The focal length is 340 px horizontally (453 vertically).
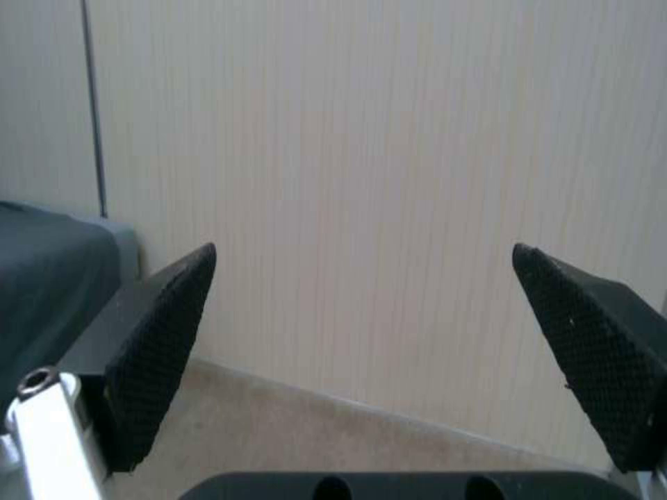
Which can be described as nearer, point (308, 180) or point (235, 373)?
point (308, 180)

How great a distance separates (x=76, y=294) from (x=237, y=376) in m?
0.42

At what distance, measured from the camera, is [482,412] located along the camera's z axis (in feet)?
2.65

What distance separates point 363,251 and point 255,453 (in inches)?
16.33

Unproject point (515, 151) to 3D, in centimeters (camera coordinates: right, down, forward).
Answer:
(35.2, -14.5, 65.1)

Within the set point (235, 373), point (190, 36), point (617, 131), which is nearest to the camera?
point (617, 131)

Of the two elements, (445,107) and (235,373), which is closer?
(445,107)

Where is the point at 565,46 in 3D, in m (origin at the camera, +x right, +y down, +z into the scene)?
(0.406, -0.271, 0.588)

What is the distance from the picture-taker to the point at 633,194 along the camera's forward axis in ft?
2.01

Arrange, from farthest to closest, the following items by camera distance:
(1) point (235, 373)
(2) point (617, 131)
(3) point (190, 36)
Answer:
(1) point (235, 373)
(3) point (190, 36)
(2) point (617, 131)

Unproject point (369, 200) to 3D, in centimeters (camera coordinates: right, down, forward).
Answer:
(8.0, -8.6, 75.5)

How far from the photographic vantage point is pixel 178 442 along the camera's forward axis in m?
0.74

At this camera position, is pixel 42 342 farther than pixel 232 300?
No

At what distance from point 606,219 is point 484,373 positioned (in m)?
0.34

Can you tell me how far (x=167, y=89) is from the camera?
82.0 centimetres

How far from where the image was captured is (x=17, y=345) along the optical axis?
649 mm

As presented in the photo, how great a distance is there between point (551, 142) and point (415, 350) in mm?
437

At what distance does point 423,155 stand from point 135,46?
2.349 ft

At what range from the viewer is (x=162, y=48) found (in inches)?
31.38

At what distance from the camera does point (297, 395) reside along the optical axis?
920 mm

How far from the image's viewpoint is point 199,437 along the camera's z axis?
761 millimetres

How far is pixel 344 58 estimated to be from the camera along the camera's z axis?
0.69 meters

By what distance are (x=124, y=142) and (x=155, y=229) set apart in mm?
189
